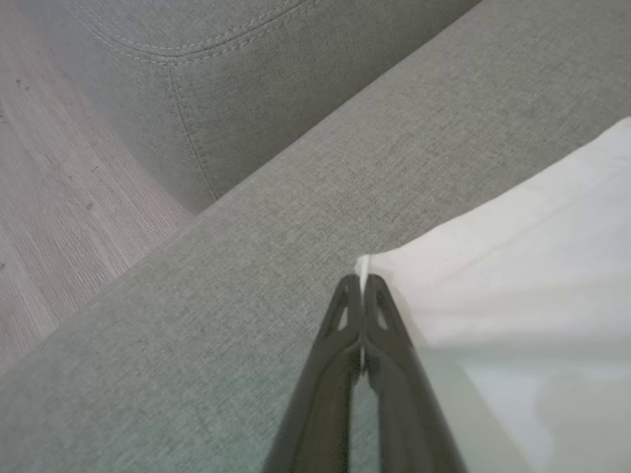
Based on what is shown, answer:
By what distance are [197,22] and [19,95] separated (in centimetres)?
69.6

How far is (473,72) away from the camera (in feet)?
0.530

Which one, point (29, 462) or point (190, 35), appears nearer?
point (29, 462)

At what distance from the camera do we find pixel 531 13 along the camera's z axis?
0.172 meters

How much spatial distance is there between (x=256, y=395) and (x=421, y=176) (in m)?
0.105

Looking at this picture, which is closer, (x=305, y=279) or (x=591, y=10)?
(x=305, y=279)

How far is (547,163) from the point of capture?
0.129 meters

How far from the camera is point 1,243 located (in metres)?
0.607

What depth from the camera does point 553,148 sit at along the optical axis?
0.432 ft

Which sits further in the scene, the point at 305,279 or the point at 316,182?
the point at 316,182

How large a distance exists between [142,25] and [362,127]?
0.176 metres

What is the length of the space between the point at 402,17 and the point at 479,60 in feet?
0.456

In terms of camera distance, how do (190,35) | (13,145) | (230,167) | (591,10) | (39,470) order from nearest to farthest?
(39,470) < (591,10) < (190,35) < (230,167) < (13,145)

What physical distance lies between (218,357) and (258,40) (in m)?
0.210

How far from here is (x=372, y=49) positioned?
27.6 centimetres

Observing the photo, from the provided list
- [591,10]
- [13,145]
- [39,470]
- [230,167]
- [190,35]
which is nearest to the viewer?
[39,470]

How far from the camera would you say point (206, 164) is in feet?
0.923

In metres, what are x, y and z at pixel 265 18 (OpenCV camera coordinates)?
(-0.033, -0.145, 0.241)

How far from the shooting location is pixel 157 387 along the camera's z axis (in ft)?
0.426

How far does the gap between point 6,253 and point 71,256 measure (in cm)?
11.5

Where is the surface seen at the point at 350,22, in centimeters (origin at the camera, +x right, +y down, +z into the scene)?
(2.6, -16.1, 26.3)

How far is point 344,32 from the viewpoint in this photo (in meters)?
0.265

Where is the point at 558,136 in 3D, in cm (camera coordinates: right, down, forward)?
(10.1, -4.2, 13.3)
